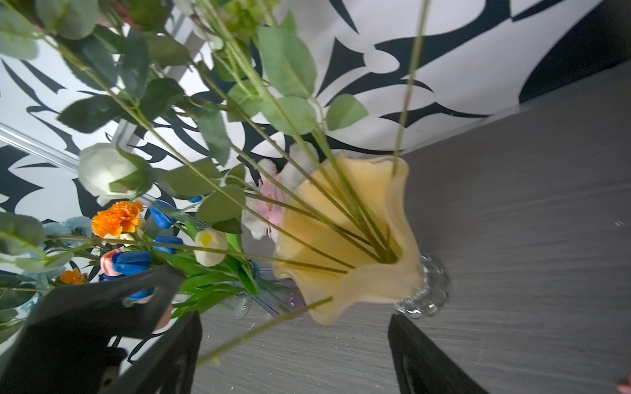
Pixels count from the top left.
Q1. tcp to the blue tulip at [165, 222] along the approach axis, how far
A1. 22 centimeters

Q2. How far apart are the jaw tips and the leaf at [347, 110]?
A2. 19 centimeters

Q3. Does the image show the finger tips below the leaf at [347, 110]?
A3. Yes

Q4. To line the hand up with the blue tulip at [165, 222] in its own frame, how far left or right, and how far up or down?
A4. Left by 21 centimeters and down by 9 centimeters

